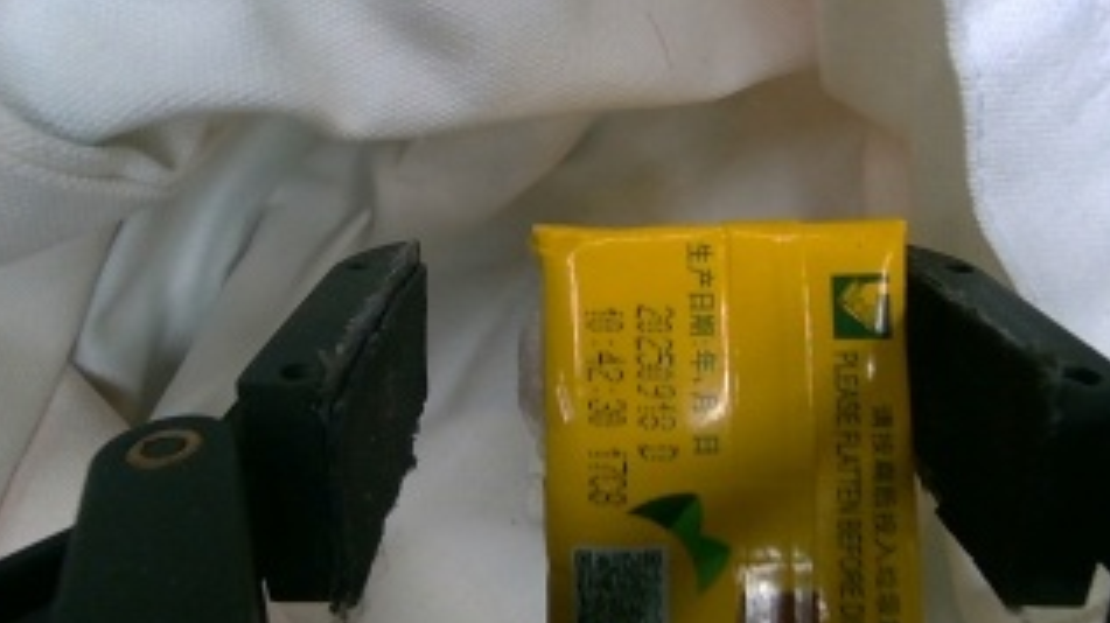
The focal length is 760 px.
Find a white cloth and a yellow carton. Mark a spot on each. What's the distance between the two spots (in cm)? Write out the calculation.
White cloth: pixel (232, 54), depth: about 9.1 cm
Yellow carton: pixel (733, 502), depth: about 7.8 cm
Offset in the image plane: about 7.6 cm
Depth offset = 9.1 - 7.8 = 1.3 cm
Distance = sqrt(offset in the image plane^2 + depth offset^2) = sqrt(7.6^2 + 1.3^2) = 7.7 cm
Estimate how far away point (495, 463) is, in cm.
18.2
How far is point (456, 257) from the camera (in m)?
0.175
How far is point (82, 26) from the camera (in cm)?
8.5
